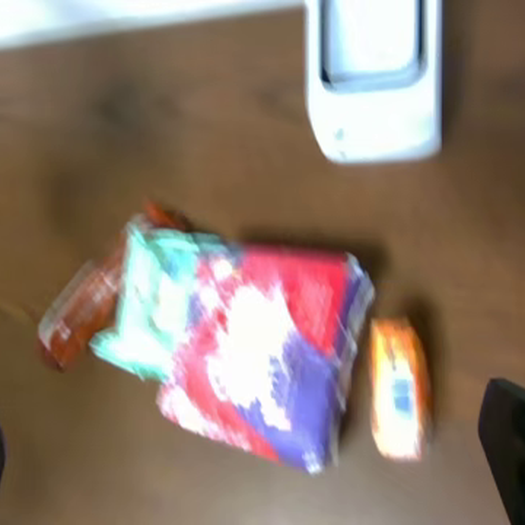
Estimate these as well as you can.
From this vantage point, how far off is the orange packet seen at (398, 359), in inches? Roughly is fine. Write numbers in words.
eleven inches

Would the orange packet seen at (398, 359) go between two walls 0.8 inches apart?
no

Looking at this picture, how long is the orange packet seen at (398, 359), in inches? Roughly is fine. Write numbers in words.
three inches

